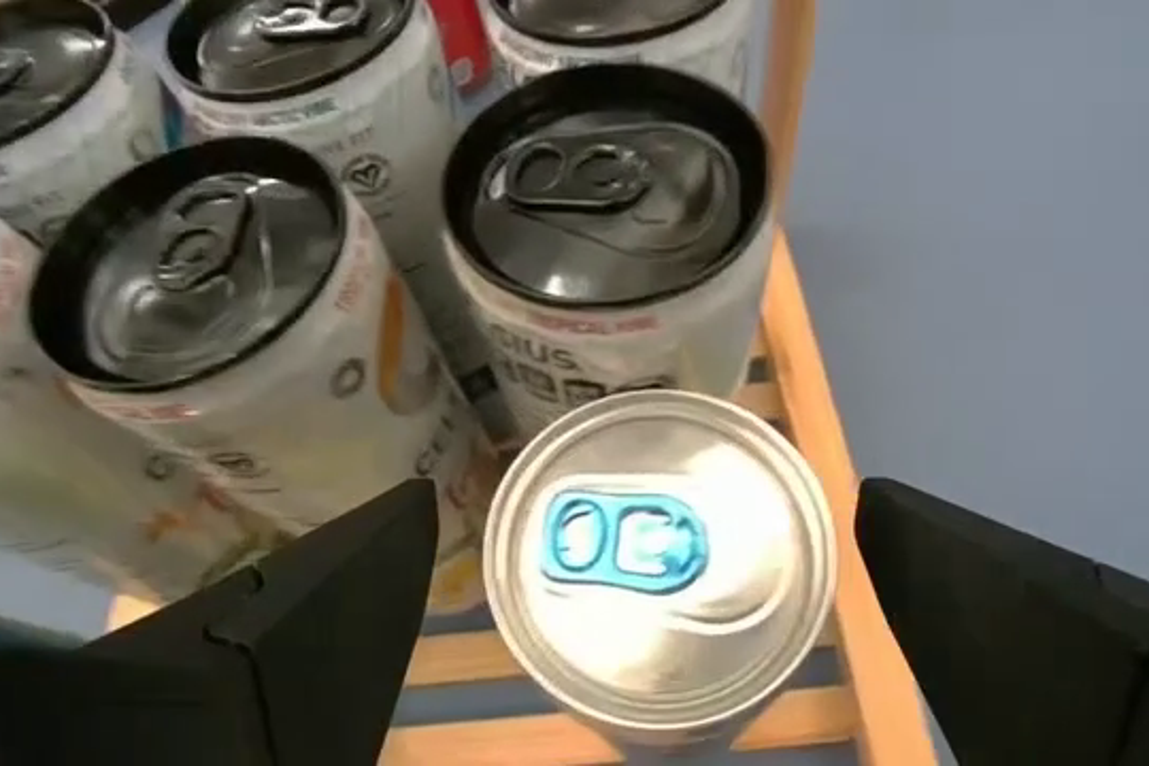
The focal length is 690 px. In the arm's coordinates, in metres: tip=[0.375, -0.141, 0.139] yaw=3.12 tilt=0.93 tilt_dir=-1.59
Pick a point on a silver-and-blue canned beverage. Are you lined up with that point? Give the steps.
Silver-and-blue canned beverage: at (658, 554)
Spot straight below the gripper: (646, 511)
Error right in the picture ≈ 0.001 m
Error up in the picture ≈ -0.010 m
Picture right, in the arm's axes = (cos(yaw), sin(yaw)) = (cos(3.12), sin(3.12)) = (-1.000, 0.022)
Picture up, in the arm's axes = (-sin(yaw), cos(yaw)) = (-0.022, -1.000)
Move = error right × picture right + error up × picture up = 0.001 × (-1.000, 0.022) + (-0.010) × (-0.022, -1.000) = (-0.001, 0.010) m
Target = tip + move = (0.375, -0.141) + (-0.001, 0.010) = (0.374, -0.131) m
Length of the move = √((-0.001)² + 0.010²) = 0.010 m
Lined up (within 0.02 m)? 0.010 < 0.02, so yes
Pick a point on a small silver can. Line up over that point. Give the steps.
Small silver can: at (688, 35)
Spot straight below the gripper: (646, 511)
Error right in the picture ≈ 0.013 m
Error up in the picture ≈ 0.099 m
Picture right, in the arm's axes = (cos(yaw), sin(yaw)) = (cos(3.12), sin(3.12)) = (-1.000, 0.022)
Picture up, in the arm's axes = (-sin(yaw), cos(yaw)) = (-0.022, -1.000)
Move = error right × picture right + error up × picture up = 0.013 × (-1.000, 0.022) + 0.099 × (-0.022, -1.000) = (-0.015, -0.099) m
Target = tip + move = (0.375, -0.141) + (-0.015, -0.099) = (0.360, -0.240) m
Length of the move = √((-0.015)² + (-0.099)²) = 0.100 m
Lined up before moving (within 0.02 m)? 0.100 ≥ 0.02, so no
